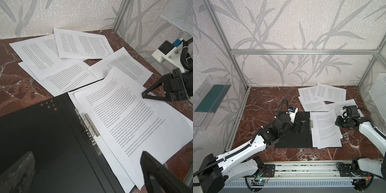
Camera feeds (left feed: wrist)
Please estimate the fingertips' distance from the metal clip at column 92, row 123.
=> 0.209 m
